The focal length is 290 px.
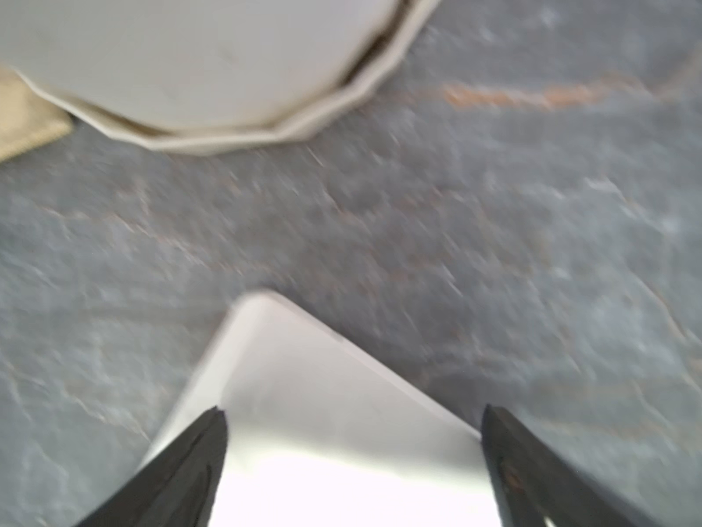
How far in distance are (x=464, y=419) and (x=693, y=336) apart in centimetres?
8.4

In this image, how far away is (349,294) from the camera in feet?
0.355

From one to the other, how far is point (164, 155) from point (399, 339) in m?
0.107

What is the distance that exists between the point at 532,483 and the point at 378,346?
54 millimetres

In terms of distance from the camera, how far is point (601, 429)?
0.108m

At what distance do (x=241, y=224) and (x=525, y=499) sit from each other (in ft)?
0.384

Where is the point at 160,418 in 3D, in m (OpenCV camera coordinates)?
(-0.074, 0.056, 0.114)

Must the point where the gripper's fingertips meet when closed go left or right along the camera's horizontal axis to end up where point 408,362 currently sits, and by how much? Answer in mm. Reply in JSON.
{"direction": "right", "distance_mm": 22}

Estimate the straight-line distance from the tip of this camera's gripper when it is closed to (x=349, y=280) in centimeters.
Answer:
4.5

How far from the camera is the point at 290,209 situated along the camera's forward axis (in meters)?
0.107

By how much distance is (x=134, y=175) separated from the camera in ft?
0.356

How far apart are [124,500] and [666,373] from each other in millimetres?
164

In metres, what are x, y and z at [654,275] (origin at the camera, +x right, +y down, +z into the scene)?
(0.105, 0.004, 0.104)

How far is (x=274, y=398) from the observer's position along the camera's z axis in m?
0.110

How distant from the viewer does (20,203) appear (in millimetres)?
111

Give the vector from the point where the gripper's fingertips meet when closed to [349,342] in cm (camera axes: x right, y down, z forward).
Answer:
(0.0, -2.2, 1.3)

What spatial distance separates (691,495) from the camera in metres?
0.108

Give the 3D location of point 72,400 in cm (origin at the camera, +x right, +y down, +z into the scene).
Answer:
(-10.9, 5.0, 11.5)

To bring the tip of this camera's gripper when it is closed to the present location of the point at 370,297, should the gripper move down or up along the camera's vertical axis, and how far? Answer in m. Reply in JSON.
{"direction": "up", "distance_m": 0.038}

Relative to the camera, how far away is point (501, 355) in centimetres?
10.8

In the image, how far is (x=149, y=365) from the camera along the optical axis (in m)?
0.113

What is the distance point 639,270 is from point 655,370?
0.034m
